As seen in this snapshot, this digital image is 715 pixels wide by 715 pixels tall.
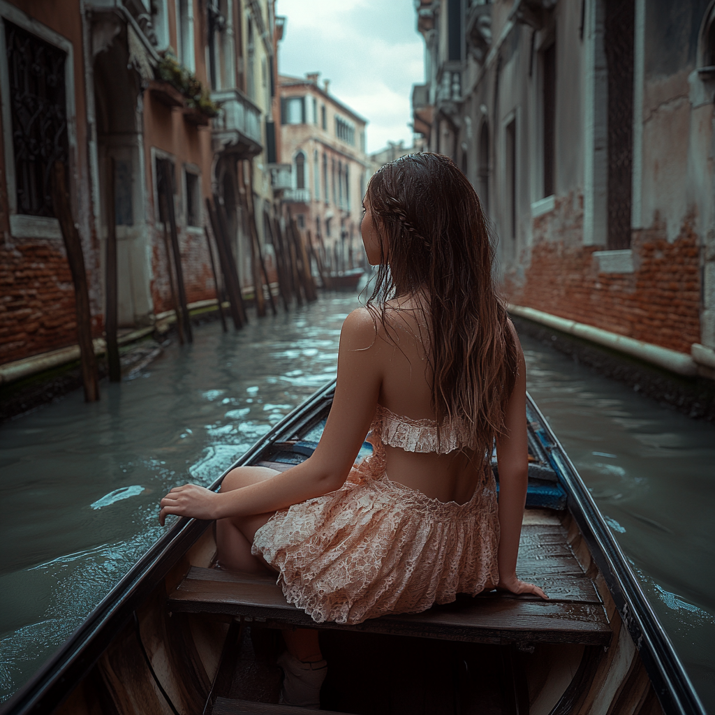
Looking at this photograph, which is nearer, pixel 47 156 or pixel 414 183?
pixel 414 183

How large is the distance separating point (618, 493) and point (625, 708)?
2.30 meters

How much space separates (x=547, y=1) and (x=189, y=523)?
803 centimetres

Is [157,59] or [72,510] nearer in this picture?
[72,510]

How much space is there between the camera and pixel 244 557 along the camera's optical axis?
5.48ft

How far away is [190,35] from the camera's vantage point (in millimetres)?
11078

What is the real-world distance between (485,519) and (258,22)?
58.8 ft

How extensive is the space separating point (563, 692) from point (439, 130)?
1923 cm

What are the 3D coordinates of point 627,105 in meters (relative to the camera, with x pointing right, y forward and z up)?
(2.55, 6.42, 2.38)

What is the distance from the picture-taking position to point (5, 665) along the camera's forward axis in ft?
6.53

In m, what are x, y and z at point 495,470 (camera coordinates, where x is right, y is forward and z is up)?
(0.51, 2.49, -0.41)

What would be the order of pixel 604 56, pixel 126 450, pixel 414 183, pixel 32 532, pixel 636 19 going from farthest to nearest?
pixel 604 56, pixel 636 19, pixel 126 450, pixel 32 532, pixel 414 183

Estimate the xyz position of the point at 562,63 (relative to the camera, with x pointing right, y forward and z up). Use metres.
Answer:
(2.31, 7.66, 3.32)

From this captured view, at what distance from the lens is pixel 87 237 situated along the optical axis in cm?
671

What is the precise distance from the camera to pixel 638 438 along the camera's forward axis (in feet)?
14.5

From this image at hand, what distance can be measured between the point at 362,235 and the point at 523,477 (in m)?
0.66

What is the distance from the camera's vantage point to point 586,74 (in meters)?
6.67

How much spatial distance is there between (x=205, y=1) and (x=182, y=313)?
20.8 ft

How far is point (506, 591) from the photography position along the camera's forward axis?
1.62m

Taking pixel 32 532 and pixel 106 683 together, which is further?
pixel 32 532

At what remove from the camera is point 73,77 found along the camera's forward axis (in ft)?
20.8

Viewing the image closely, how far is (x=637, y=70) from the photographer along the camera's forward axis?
5496mm

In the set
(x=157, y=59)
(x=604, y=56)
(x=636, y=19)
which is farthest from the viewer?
(x=157, y=59)
